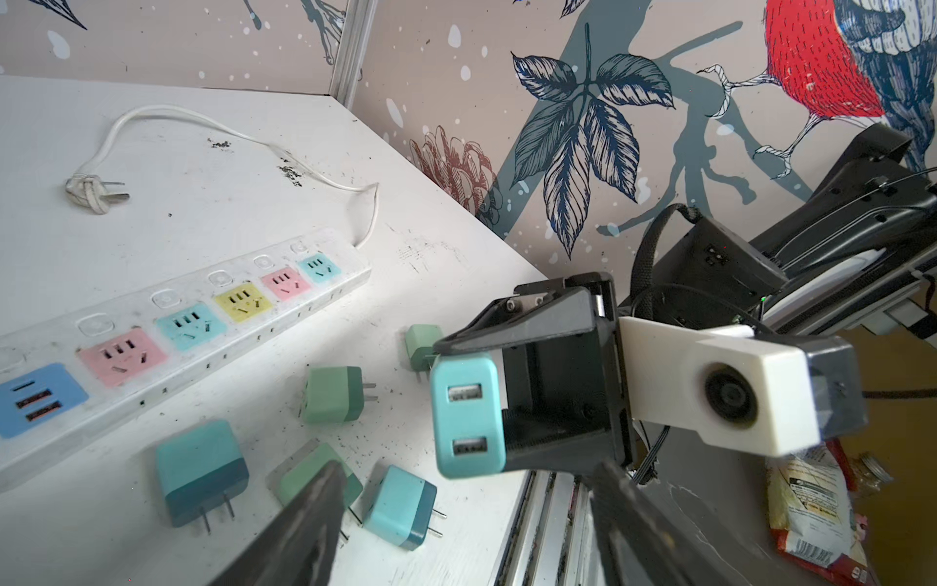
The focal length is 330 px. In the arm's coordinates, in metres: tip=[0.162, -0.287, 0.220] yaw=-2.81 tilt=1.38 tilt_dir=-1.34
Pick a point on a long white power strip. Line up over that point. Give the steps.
Long white power strip: at (177, 325)
Spot straight below the gripper: below the image
Gap right in the image ≈ -0.159 m
Gap up in the image ≈ 0.143 m
Image right, in the arm's axes = (cos(yaw), sin(yaw)) = (cos(-2.81), sin(-2.81)) = (-0.946, -0.326)
Image up, in the arm's axes = (-sin(yaw), cos(yaw)) = (0.326, -0.946)
Move = gap right · image right + gap up · image up = -0.159 · (-0.946, -0.326) + 0.143 · (0.326, -0.946) = (0.197, -0.083) m
New position = tip + move = (0.162, -0.287) + (0.197, -0.083) = (0.359, -0.370) m
Distance to move = √(0.197² + (-0.083)²) = 0.214 m
Lined up to begin with (within 0.02 m)? 0.214 ≥ 0.02, so no
